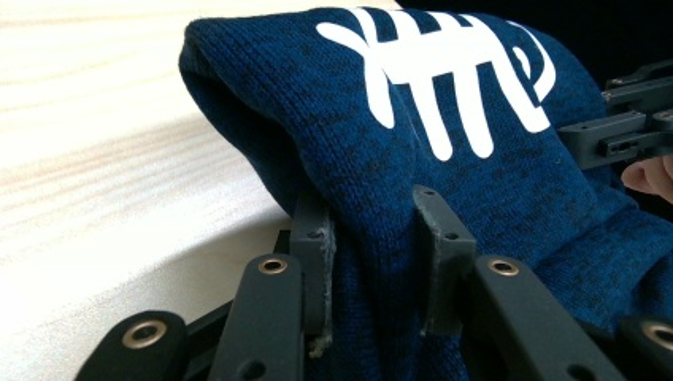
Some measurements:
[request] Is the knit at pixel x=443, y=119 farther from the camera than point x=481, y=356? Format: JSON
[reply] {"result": true}
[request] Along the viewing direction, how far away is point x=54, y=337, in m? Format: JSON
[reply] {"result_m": 0.113}
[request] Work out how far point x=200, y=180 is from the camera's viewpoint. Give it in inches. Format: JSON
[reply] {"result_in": 6.6}
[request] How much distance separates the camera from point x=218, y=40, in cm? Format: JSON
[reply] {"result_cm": 8.1}
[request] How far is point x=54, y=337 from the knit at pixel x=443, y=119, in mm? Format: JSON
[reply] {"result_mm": 157}
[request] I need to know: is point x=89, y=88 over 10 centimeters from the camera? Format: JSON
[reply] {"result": true}
